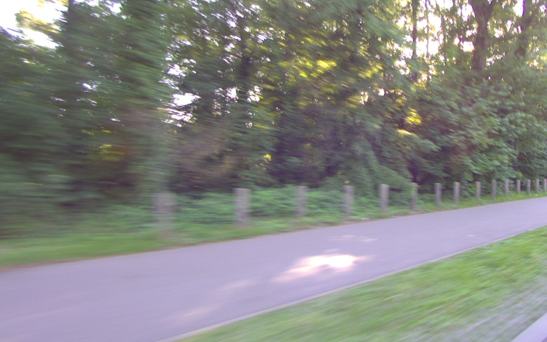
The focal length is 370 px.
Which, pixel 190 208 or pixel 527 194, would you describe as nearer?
pixel 190 208

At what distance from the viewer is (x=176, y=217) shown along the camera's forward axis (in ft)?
26.6

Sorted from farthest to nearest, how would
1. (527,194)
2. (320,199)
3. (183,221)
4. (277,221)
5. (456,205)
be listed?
(527,194), (456,205), (320,199), (277,221), (183,221)

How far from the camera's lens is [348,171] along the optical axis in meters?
12.9

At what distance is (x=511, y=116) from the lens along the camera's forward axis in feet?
53.5

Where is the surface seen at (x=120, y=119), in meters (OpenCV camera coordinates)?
(-3.00, -0.98, 7.54)

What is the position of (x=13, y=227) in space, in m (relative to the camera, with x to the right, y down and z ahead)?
(-4.43, 0.94, 6.71)

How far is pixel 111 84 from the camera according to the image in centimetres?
792

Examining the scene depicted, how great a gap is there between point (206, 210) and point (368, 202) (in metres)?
5.61

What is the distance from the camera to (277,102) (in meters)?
14.7

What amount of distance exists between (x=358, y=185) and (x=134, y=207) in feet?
24.0

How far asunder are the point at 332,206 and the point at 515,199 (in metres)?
10.8

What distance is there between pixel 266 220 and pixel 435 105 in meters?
9.85

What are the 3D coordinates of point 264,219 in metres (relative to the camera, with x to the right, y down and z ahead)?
(-0.20, 1.11, 8.83)

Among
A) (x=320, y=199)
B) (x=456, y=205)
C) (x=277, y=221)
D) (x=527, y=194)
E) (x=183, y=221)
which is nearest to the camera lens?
(x=183, y=221)

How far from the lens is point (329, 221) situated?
9.14 metres

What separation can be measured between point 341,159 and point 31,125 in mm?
9287

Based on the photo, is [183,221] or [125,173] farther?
[125,173]

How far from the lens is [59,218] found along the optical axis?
26.9ft

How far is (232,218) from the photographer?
834 centimetres

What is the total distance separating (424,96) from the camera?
1452 cm

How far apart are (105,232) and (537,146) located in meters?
25.5
